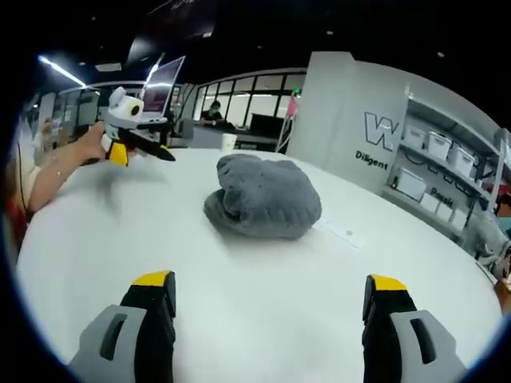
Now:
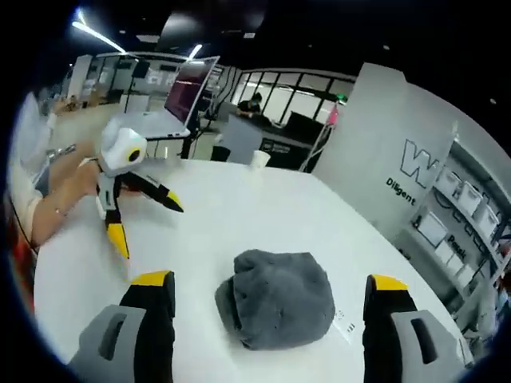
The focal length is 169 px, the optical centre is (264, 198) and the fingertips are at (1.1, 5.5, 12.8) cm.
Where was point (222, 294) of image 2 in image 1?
[212, 202]
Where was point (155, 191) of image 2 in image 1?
[149, 146]
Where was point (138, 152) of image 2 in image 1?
[138, 108]
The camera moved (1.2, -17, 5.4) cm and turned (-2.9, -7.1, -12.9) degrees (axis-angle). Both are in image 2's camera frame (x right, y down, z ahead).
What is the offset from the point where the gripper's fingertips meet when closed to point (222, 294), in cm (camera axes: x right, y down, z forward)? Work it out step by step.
In image 1: (212, 202)
Lens distortion: too large to triangulate
Depth ≈ 22.1 cm
Right of the camera ≈ -6.4 cm
Down from the camera ≈ 14.5 cm
Offset = (right, down, depth) - fingertips = (-6.4, 14.5, 22.1) - (1.1, 5.5, 12.8) = (-7.5, 9.0, 9.3) cm
If I closed now, would that point be between the fingertips? no
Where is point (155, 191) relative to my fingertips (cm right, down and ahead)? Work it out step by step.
In image 1: (149, 146)
Lens distortion: too large to triangulate
Depth ≈ 26.8 cm
Right of the camera ≈ -20.5 cm
Down from the camera ≈ -1.3 cm
Offset = (right, down, depth) - fingertips = (-20.5, -1.3, 26.8) - (1.1, 5.5, 12.8) = (-21.6, -6.8, 14.0) cm
If I closed now, would that point be between the fingertips? no
